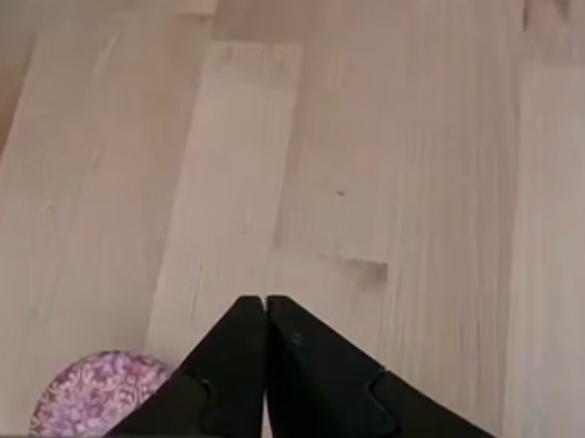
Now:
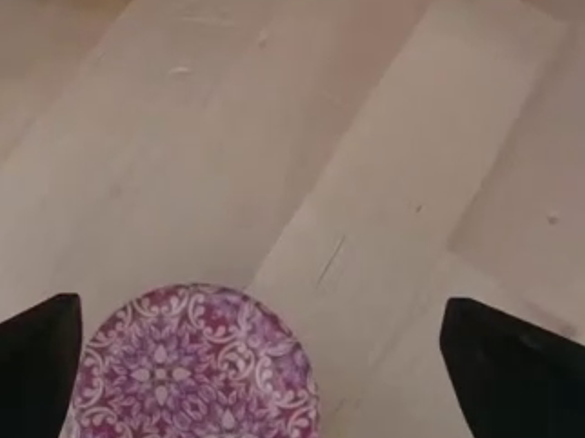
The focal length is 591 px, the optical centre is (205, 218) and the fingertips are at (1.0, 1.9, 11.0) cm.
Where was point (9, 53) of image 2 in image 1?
out of view
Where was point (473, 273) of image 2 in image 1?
[299, 258]
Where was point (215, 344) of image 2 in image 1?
[108, 392]
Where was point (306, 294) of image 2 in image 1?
[188, 328]
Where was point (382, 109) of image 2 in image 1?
[194, 171]
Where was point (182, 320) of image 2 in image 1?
[81, 386]
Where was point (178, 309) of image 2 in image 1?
[76, 380]
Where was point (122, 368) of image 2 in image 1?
[53, 433]
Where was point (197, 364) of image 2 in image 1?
[101, 411]
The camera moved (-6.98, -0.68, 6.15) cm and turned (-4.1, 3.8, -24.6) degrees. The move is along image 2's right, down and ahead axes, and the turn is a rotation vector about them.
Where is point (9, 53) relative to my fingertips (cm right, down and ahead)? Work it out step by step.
Match in image 1: out of view, so can't triangulate
Estimated depth ~ 21.3 cm
Right of the camera = (x - centre x) * depth / focal length = (9 - 205) * 21.3 / 591 = -7.1 cm
Down from the camera = (y - centre y) * depth / focal length = (53 - 218) * 21.3 / 591 = -5.9 cm
Offset = (right, down, depth) - fingertips = (-7.1, -5.9, 21.3) - (1.0, 1.9, 11.0) = (-8.1, -7.8, 10.3) cm
Between the fingers? no
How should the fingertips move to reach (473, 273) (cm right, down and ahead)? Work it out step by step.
Match in image 1: (299, 258)
Lens distortion: small
Without the rotation = (299, 258) rotated by (4.1, -3.8, 24.6) degrees = (244, 244)
Disparity in x = 244 - 473 = -229 px
Pixels from centre = 244 - 205 = 39 px
Depth = (focal length * move right - pixels from centre * move ahead) / disparity = (591 * (-6.98) - 39 * 6.15) / (-229) = (-4125.18 - 239.85) / (-229) = -4365.03 / (-229) = 19.1 cm
Right of the camera = (x - centre x) * depth / focal length = (473 - 205) * 19.1 / 591 = 8.7 cm
Down from the camera = (y - centre y) * depth / focal length = (273 - 218) * 19.1 / 591 = 1.8 cm
Offset = (right, down, depth) - fingertips = (8.7, 1.8, 19.1) - (1.0, 1.9, 11.0) = (7.7, -0.1, 8.1) cm
Between the fingers? no
